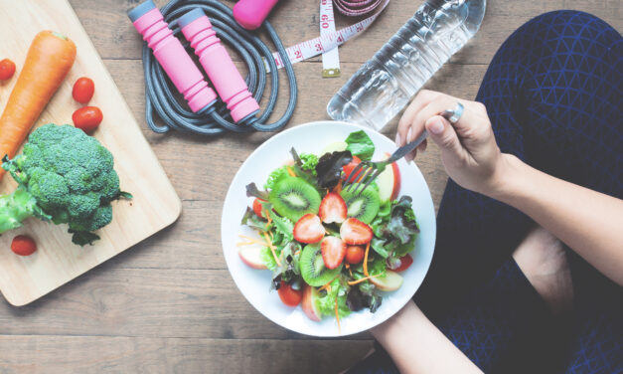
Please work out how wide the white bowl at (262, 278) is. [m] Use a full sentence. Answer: To fit around the white bowl at (262, 278), the fingers should spread 0.229 m.
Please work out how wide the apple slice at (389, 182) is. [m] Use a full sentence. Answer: To fit around the apple slice at (389, 182), the fingers should spread 0.024 m.
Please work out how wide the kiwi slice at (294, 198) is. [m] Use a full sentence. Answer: To fit around the kiwi slice at (294, 198), the fingers should spread 0.052 m.
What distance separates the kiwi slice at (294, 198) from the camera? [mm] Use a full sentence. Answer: The kiwi slice at (294, 198) appears at a camera distance of 719 mm.
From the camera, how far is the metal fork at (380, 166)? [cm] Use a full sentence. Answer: In camera coordinates, the metal fork at (380, 166) has a depth of 66.3 cm.
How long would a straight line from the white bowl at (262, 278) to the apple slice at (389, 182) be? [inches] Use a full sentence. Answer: Measured point to point, the white bowl at (262, 278) and the apple slice at (389, 182) are 6.7 in apart.
